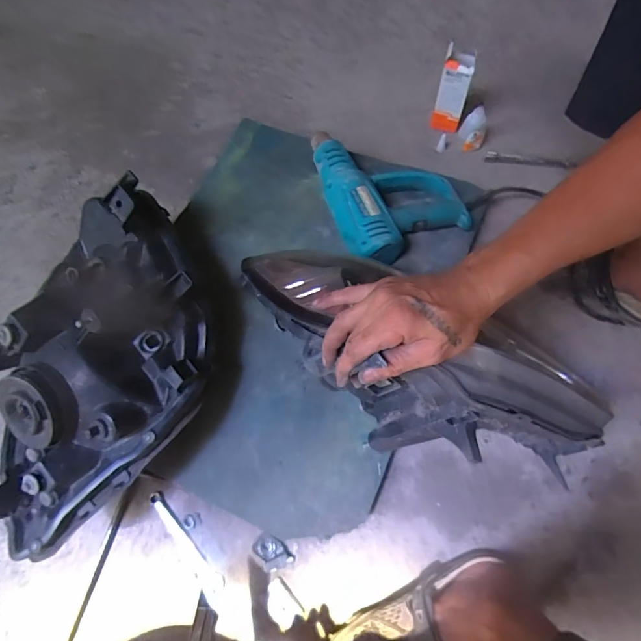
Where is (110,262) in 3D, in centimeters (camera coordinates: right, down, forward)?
(-27.1, -7.4, 54.9)

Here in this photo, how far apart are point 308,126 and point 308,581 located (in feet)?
2.417

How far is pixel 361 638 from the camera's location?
1.534 feet

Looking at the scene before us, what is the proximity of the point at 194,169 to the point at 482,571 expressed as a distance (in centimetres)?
75.3

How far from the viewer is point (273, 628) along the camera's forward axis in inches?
20.58

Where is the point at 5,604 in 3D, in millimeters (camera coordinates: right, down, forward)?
(-415, 375, 555)

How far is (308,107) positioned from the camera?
2.604 feet

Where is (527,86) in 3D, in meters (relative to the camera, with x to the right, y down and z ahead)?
(0.399, -0.451, 0.804)

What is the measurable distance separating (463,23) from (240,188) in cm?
57.7

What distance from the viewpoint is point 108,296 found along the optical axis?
52.2cm

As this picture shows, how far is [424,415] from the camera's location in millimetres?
424

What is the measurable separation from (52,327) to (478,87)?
30.69 inches

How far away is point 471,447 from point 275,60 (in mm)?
803

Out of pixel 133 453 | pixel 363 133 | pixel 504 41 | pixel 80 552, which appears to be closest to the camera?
pixel 133 453

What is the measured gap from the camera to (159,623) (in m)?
0.534

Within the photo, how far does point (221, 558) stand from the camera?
0.552 meters

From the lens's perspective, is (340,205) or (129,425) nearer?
(129,425)

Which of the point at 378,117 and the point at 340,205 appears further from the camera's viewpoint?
the point at 378,117

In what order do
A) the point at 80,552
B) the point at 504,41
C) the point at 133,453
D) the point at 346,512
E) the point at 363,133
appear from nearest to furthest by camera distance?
1. the point at 133,453
2. the point at 346,512
3. the point at 80,552
4. the point at 363,133
5. the point at 504,41

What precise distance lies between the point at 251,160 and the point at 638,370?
2.211ft

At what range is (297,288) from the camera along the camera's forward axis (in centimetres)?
47.6

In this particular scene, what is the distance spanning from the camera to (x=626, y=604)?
49.1cm

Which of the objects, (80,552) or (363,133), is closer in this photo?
(80,552)
